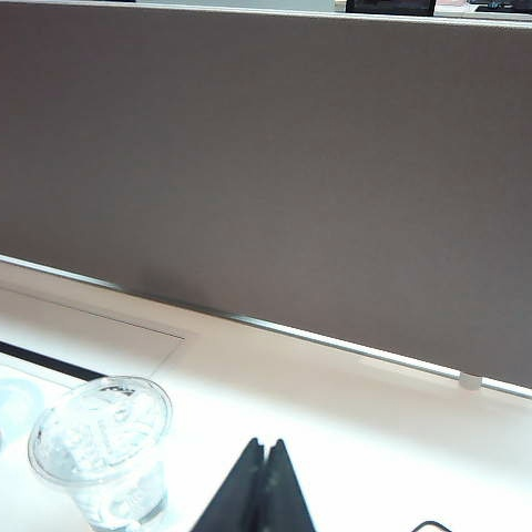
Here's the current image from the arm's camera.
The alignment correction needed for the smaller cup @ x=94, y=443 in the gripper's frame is 146 mm left and 203 mm down.
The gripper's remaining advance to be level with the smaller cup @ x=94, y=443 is 165 mm.
